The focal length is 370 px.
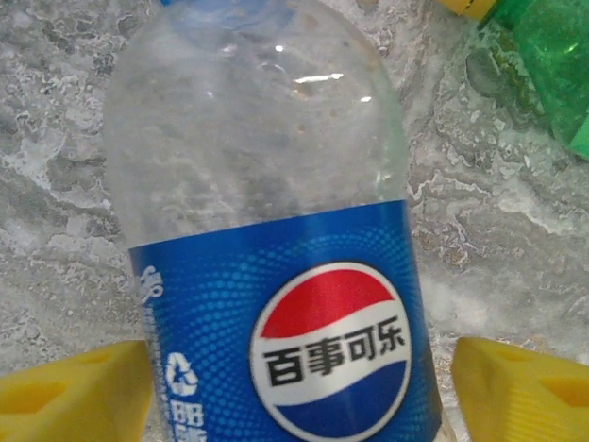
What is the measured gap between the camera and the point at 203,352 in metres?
0.064

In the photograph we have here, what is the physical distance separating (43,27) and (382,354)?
0.405ft

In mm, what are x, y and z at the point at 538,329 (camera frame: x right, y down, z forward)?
(77, 34, 116)

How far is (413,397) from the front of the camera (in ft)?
0.227

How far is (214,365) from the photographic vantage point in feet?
0.208

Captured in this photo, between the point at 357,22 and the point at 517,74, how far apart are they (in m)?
0.052

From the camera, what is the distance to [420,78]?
11.1 centimetres

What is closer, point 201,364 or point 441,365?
point 201,364

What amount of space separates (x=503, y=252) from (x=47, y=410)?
12.0 centimetres

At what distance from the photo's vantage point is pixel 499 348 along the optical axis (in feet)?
0.266

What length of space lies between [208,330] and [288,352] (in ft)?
0.047

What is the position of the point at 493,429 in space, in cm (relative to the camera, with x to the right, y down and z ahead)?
(4.1, 4.3, 7.5)

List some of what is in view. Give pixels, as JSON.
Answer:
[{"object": "clear Pepsi bottle", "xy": [274, 278]}, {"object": "green bottle", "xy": [556, 70]}]

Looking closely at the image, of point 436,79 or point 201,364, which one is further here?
point 436,79

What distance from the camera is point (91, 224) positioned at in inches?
4.19

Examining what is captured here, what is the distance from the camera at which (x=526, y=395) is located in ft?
0.212

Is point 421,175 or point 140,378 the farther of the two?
point 421,175

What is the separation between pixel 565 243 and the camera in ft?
0.378
